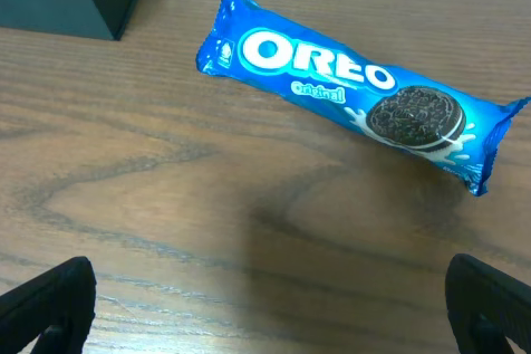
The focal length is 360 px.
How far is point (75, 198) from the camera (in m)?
0.210
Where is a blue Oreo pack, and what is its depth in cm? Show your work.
Location: (425, 118)
Edges: (216, 19), (497, 144)
Span in the image = √((497 - 216)² + (144 - 19)²) = 308 px
True span ≈ 16.9 cm
Distance from the camera = focal length · true span / span in the image = 360 · 16.9 / 308 = 19.8 cm
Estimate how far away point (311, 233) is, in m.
0.202
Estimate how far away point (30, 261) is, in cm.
19.6
